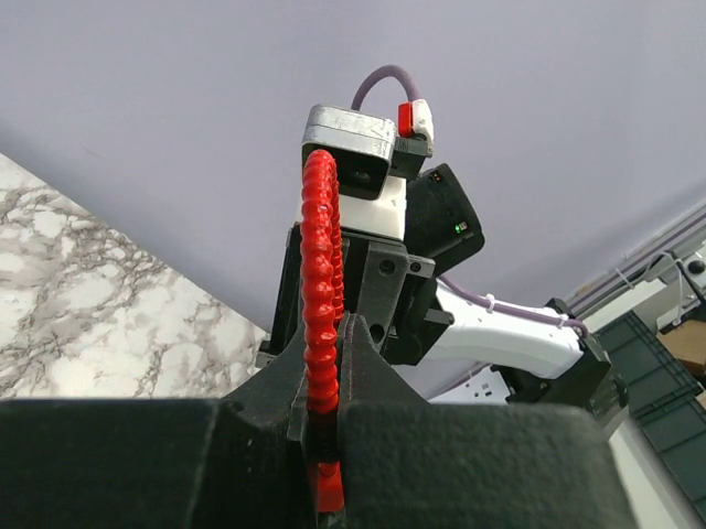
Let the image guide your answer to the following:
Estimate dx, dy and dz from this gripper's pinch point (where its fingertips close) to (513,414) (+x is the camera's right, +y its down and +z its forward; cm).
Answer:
(1.9, -0.8, -11.6)

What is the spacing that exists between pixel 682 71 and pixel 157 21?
28.49 inches

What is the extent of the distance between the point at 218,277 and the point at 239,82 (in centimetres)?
33.4

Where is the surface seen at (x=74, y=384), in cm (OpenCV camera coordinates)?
(-32.7, 13.3, 49.6)

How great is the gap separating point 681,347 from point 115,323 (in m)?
2.92

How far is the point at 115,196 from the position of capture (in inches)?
27.45

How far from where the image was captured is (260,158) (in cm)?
67.2

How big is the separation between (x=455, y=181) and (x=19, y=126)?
2.259 feet

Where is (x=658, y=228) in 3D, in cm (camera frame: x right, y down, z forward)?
(50.7, -6.9, 72.0)

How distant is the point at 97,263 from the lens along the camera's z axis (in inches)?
24.81

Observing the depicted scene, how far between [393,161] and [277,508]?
0.582ft

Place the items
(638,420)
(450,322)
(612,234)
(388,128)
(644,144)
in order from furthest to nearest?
(638,420) → (612,234) → (644,144) → (450,322) → (388,128)

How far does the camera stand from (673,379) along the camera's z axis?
2.24 meters

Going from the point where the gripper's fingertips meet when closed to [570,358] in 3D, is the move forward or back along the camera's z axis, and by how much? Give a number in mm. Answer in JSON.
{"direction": "forward", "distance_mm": 292}

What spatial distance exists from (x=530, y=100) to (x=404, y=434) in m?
0.68

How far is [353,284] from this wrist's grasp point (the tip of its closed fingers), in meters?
0.08

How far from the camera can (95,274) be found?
0.61 metres

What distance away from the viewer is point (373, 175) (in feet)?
0.68

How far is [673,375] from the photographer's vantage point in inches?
88.57

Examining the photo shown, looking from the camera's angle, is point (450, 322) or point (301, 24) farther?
point (301, 24)

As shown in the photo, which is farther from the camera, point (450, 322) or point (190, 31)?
point (190, 31)

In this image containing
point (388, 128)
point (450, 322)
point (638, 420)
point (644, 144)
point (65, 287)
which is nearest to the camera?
point (388, 128)

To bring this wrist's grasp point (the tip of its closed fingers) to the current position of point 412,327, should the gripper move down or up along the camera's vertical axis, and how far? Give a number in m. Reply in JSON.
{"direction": "down", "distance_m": 0.027}

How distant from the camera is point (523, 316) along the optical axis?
0.43 meters

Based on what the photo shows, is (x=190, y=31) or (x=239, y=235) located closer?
(x=190, y=31)

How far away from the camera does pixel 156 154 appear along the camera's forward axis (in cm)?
66.8

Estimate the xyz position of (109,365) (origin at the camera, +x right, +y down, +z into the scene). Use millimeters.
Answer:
(-312, 121, 542)
